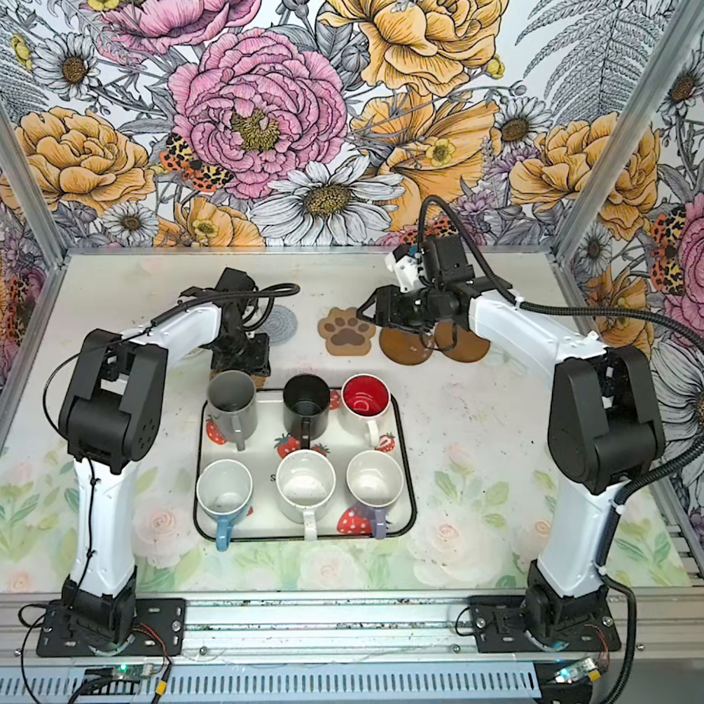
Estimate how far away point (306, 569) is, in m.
0.801
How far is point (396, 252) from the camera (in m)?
0.926
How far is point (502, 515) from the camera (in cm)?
86.2
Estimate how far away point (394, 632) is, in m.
0.759
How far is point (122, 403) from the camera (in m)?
0.573
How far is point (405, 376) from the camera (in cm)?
102.8
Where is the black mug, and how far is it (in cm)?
(305, 396), 93.6 cm
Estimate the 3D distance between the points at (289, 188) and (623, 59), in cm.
65.8
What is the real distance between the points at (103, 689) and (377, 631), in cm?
38.9
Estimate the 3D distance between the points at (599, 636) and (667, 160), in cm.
79.5
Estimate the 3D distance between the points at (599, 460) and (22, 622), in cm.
77.0
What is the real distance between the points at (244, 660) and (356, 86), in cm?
94.9
